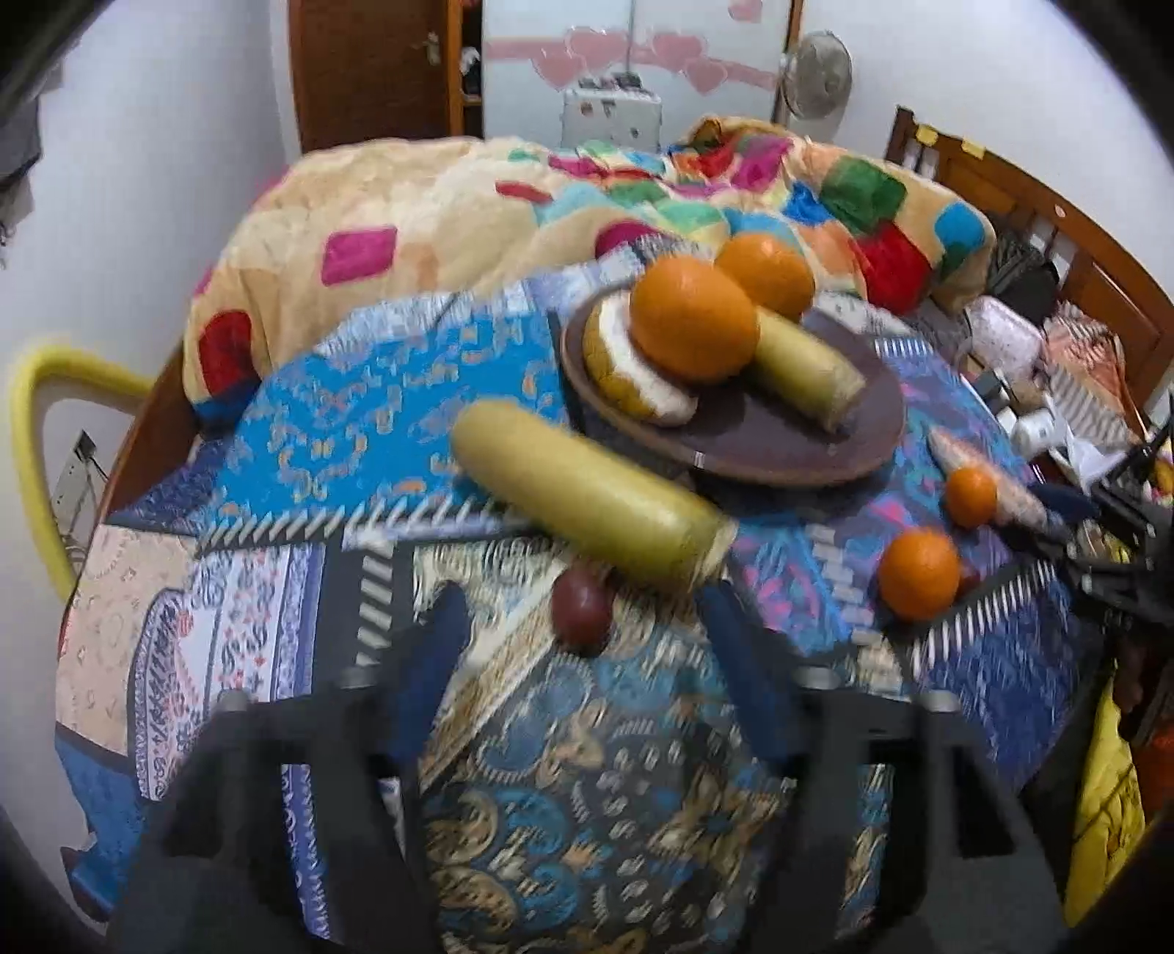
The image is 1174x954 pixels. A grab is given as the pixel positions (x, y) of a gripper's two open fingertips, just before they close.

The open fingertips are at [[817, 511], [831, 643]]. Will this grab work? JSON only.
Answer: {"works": false, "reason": "misses"}

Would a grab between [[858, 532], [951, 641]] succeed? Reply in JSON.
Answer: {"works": true}

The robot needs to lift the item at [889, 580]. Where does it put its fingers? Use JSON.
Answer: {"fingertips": [[863, 536], [941, 645]]}

